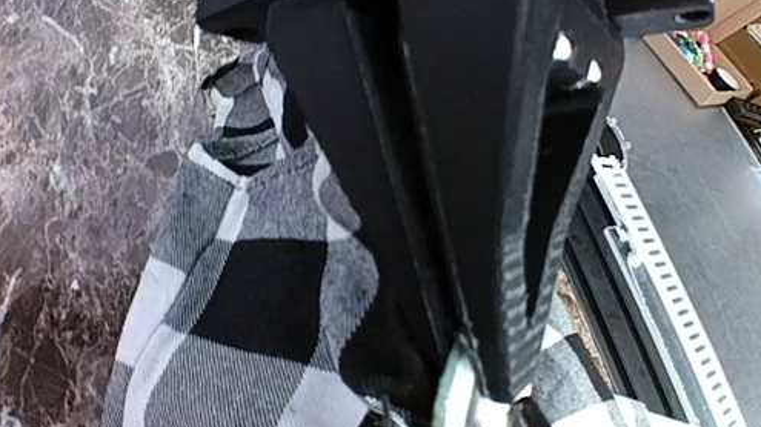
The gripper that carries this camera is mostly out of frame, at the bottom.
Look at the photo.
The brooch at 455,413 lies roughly 13 mm from the fingertips.
